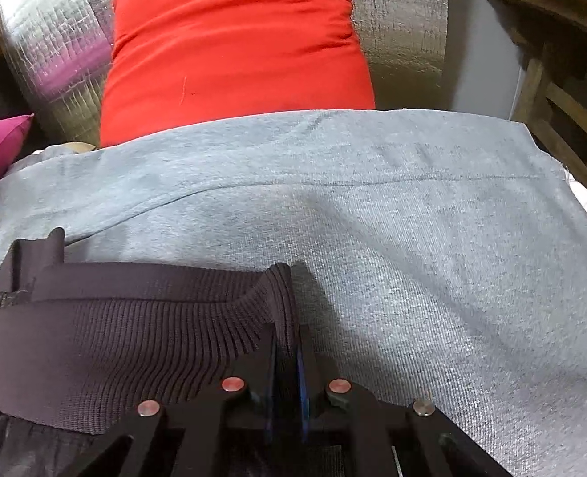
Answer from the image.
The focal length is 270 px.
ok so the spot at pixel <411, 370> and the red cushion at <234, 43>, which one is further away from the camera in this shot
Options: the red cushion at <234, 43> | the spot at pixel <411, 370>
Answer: the red cushion at <234, 43>
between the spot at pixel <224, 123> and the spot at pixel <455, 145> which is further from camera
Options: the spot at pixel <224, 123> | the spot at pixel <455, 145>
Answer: the spot at pixel <224, 123>
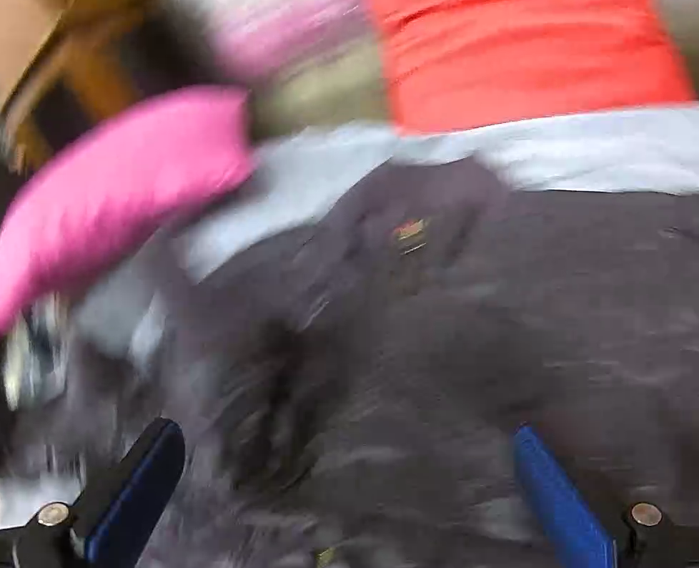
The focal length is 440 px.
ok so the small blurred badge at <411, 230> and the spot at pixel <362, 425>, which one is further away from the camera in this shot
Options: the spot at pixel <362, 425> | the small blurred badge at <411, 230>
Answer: the small blurred badge at <411, 230>
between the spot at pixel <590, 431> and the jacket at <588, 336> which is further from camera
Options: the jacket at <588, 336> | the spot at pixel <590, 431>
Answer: the jacket at <588, 336>
